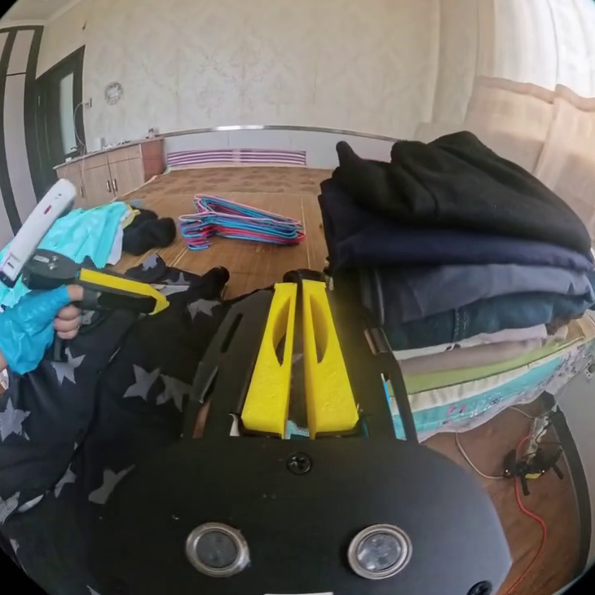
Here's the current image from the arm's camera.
is the spot at pixel (412, 225) behind the spot at pixel (479, 428) depth-wise
Reply YES or NO. NO
Give the depth of the spot at pixel (164, 254) relative to the camera. 593 mm
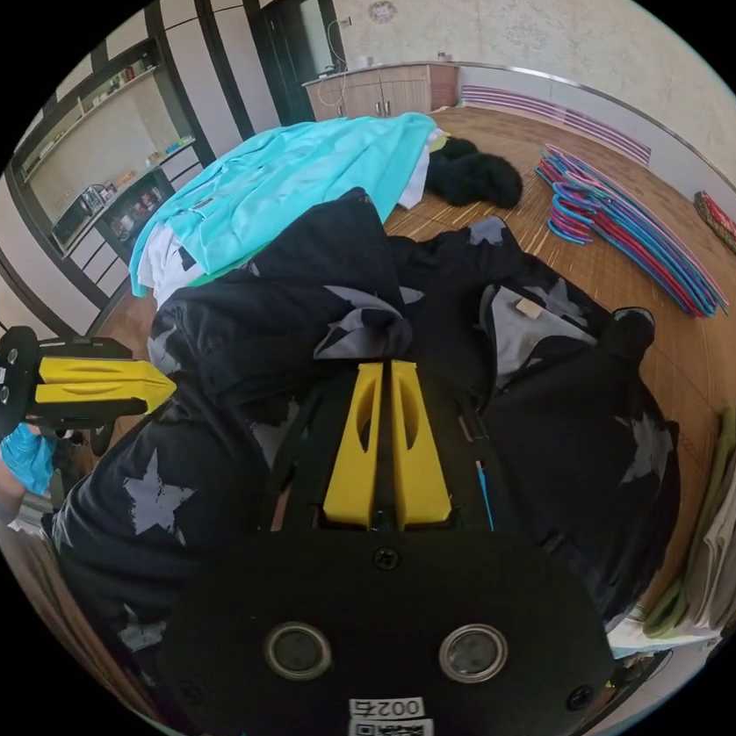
is the spot at pixel (414, 545) behind the spot at pixel (576, 470) depth-wise
Reply YES or NO. NO
Give the depth of the spot at pixel (480, 285) relative to the camera. 232 mm
